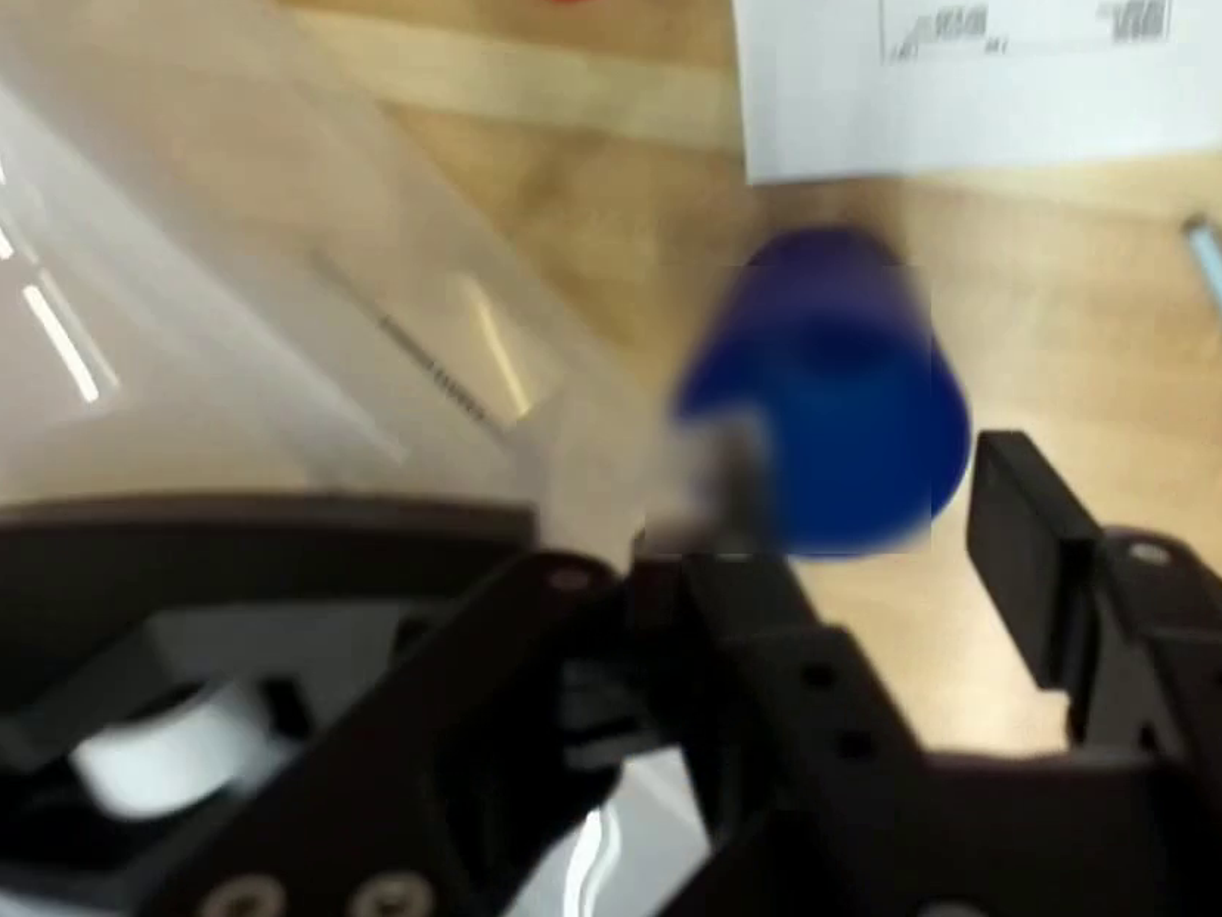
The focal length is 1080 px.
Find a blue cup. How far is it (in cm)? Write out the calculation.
Position in the image: (867, 445)
Endpoints: (737, 279), (933, 517)
Apparent size = √((933 - 737)² + (517 - 279)²) = 308 px
Physical size ≈ 9.2 cm
Distance = focal length · physical size / apparent size = 1080 · 9.2 / 308 = 32.3 cm
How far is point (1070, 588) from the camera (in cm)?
13.7
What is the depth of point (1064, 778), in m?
0.09
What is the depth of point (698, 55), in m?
0.34
